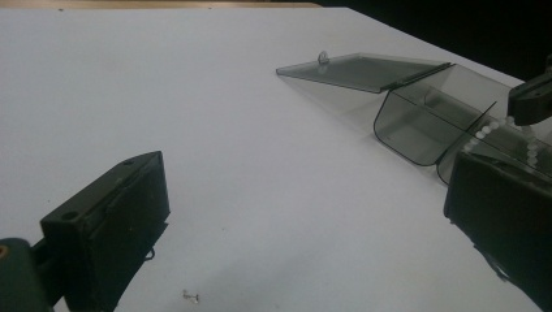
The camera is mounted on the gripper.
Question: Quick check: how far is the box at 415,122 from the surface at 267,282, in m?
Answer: 0.169 m.

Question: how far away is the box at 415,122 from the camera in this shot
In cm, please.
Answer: 22.2 cm.

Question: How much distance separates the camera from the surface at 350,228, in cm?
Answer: 17.0 cm.

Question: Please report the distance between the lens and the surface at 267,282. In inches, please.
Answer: 5.2 in.

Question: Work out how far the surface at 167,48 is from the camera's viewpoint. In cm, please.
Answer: 30.7 cm.

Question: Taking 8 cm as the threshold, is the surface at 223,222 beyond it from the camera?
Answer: Yes.

